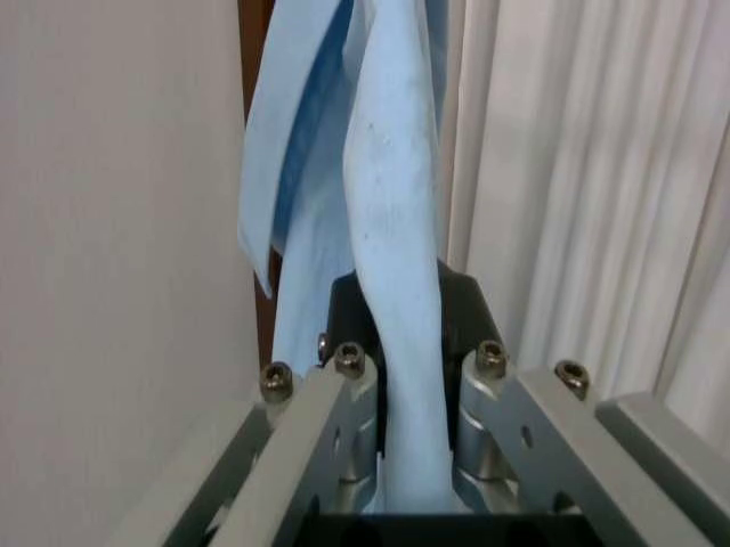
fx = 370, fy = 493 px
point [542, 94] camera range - 20.4 inches.
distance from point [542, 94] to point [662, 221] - 7.7 inches.
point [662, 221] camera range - 17.5 inches.
